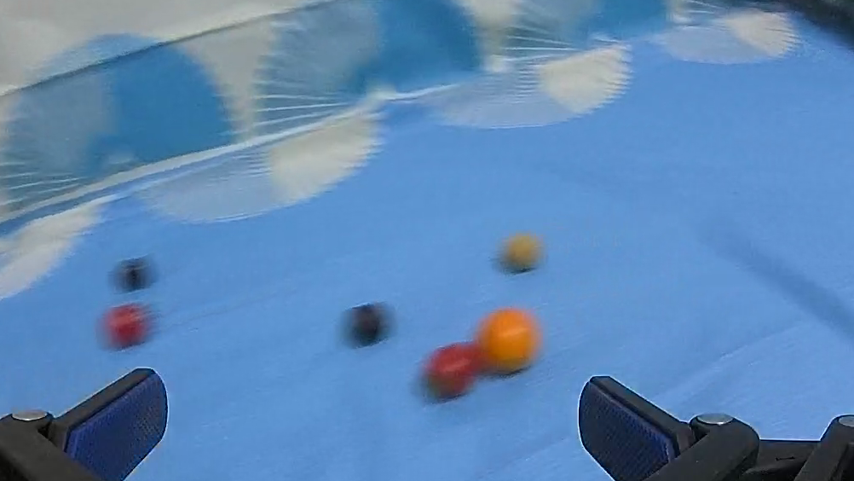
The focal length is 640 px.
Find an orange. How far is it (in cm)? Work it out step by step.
Pixel: (509, 335)
Edges: (508, 308), (508, 373)
Size in pixels = 373 − 308 = 65 px
Real size ≈ 3.8 cm
Depth = focal length × real size ÷ size in pixels = 640 × 3.8 ÷ 65 = 37.4 cm
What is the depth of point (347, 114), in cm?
68.8
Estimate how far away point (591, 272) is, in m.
0.424
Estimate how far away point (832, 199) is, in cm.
42.6
